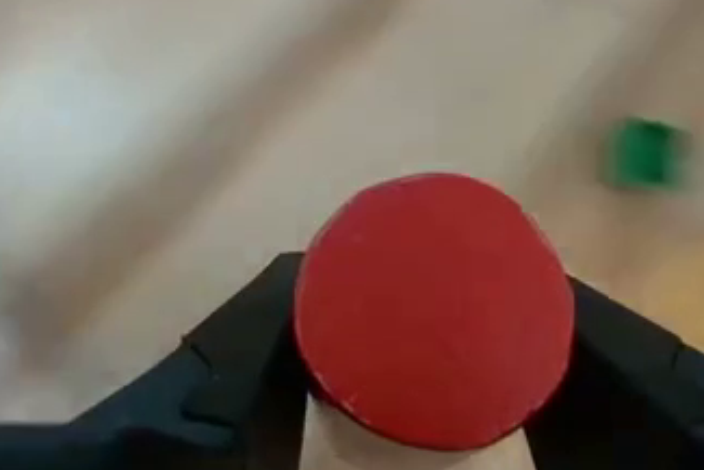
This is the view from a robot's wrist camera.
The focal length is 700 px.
(1) Set the gripper width for the red round block at (x=434, y=291): how wide is it?
Solution: Around 0.028 m.
(2) I want to know how far the red round block at (x=434, y=291) is from the camera.
Solution: Around 0.073 m.
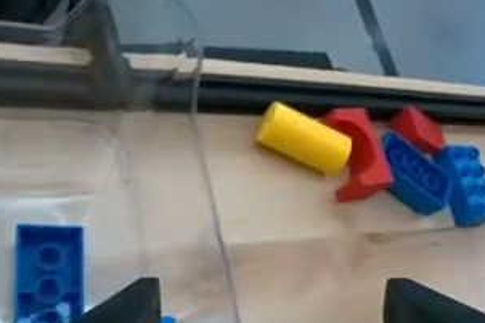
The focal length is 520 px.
(3) Set the gripper width for the yellow cylinder at (x=296, y=135): how wide is it?
Solution: Around 0.030 m.
(4) I want to know how far the yellow cylinder at (x=296, y=135) is from the camera.
Solution: Around 0.351 m.
